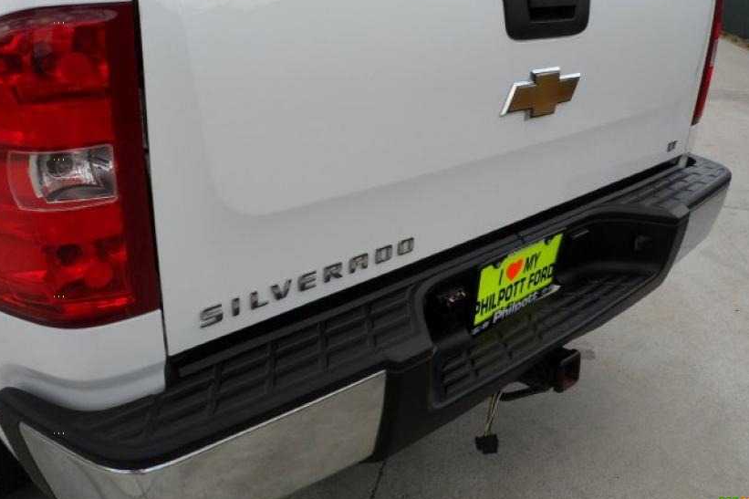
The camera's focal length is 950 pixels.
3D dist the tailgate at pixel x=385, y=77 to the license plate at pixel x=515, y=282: 2.2 ft
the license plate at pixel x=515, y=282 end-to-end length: 1.0 ft
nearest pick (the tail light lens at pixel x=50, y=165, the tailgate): the tail light lens
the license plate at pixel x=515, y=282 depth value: 7.3 ft
